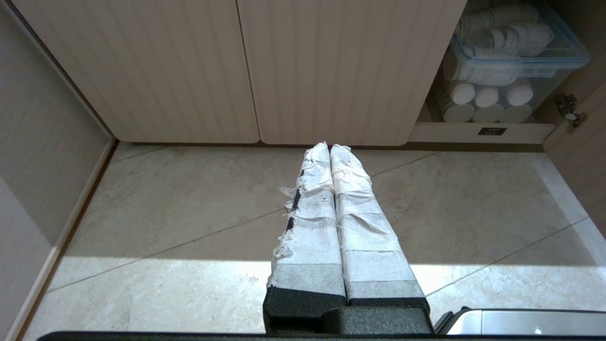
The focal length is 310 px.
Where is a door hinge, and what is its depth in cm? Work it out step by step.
Pixel: (566, 102)
Edge pixels: (565, 95), (578, 126)
Span in the image = √((578 - 565)² + (126 - 95)²) = 34 px
Real span ≈ 9.1 cm
Depth = focal length × real span / span in the image = 310 × 9.1 / 34 = 83.0 cm
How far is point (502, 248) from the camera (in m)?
0.783
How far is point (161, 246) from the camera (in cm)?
78.1
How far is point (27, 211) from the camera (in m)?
0.678
